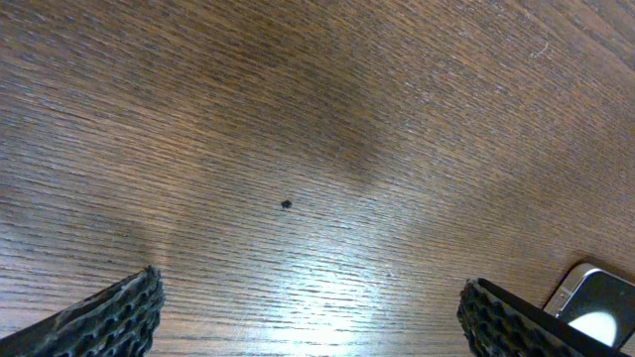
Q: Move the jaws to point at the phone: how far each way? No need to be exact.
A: right: 6 in; down: 2 in
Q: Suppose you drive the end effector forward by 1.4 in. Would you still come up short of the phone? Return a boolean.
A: true
